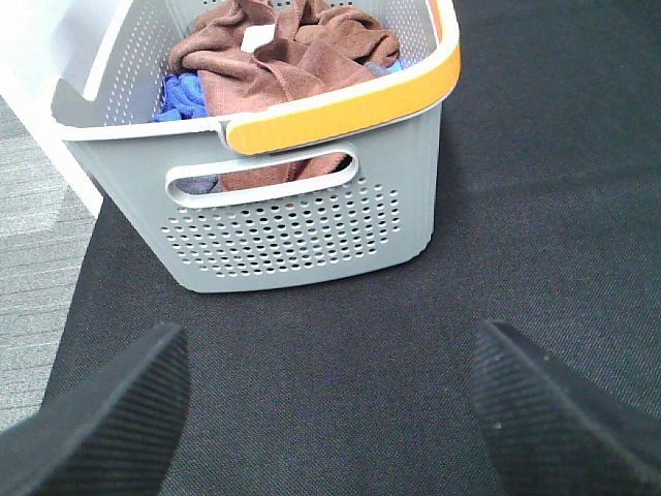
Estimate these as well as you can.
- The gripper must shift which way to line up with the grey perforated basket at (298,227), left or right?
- left
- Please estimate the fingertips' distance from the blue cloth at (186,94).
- 0.431 m
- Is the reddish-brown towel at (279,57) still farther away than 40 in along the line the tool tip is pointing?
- nope
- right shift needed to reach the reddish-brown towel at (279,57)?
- nope
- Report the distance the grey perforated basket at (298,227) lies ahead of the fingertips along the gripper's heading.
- 0.238 m
